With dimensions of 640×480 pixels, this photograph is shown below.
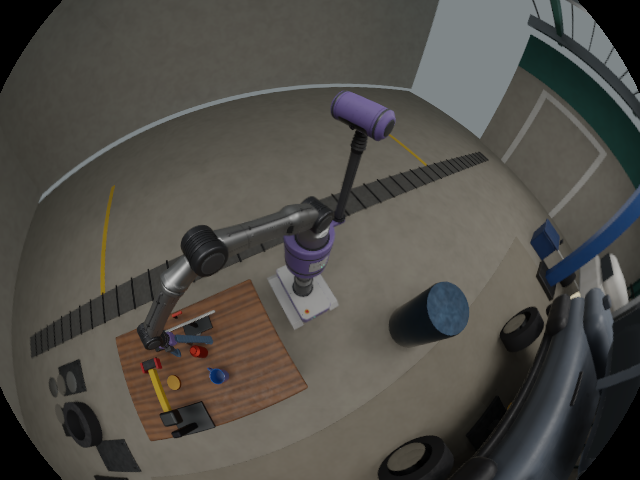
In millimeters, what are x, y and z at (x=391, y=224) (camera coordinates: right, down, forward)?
(979, -212, 2788)

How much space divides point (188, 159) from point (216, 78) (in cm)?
322.1

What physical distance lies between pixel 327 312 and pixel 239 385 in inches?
48.71

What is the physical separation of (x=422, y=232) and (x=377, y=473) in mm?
2987

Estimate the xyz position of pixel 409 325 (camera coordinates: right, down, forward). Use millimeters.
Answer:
(773, 738, 1619)

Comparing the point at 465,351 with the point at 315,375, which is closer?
the point at 315,375

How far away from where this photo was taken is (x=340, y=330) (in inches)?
77.65

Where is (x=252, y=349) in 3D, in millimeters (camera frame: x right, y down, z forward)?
(-393, 638, 1080)

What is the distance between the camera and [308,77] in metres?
5.57

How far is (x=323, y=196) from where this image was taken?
291.6 centimetres

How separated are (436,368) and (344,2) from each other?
8.86m

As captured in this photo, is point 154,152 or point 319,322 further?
point 154,152

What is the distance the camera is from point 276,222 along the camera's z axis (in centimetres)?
74.6

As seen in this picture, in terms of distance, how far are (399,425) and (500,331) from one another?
1938mm

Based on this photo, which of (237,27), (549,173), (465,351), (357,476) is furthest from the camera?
(549,173)

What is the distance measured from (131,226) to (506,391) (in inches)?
230.38

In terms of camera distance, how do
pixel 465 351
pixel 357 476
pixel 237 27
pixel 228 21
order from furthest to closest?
pixel 237 27
pixel 228 21
pixel 465 351
pixel 357 476

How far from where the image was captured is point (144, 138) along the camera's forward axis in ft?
11.63

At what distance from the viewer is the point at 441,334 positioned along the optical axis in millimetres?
1312

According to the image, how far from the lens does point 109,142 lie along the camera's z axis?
3.42 m

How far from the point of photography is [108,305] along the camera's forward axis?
5.320 ft

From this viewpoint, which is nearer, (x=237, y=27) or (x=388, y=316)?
(x=388, y=316)

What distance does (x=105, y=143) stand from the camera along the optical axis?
3.33 meters
